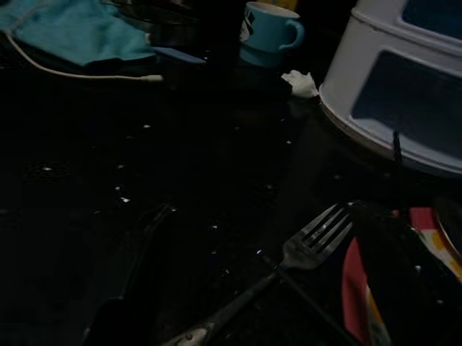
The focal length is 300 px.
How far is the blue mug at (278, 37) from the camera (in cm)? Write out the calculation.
Real span: about 9.5 cm
Endpoints: (241, 30), (301, 42)
Apparent span = sqrt((301 - 241)^2 + (42 - 30)^2) = 61 px
Distance from the camera = focal length * real span / apparent span = 300 * 9.5 / 61 = 46.7 cm
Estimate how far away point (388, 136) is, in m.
0.337
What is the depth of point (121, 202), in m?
0.201
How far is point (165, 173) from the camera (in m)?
0.236
